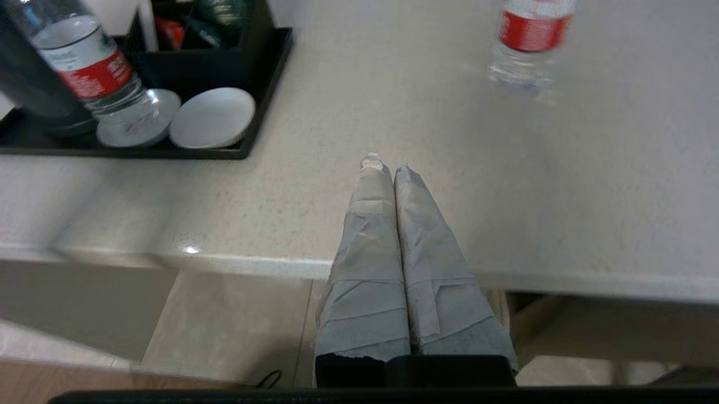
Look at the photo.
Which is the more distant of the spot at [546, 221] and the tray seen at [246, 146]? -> tray seen at [246, 146]
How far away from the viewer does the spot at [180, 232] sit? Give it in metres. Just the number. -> 0.360
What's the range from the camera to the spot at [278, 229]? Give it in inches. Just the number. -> 13.7
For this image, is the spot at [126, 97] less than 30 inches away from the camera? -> yes
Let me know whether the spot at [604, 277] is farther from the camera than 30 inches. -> no
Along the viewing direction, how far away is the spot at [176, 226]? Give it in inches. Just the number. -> 14.3
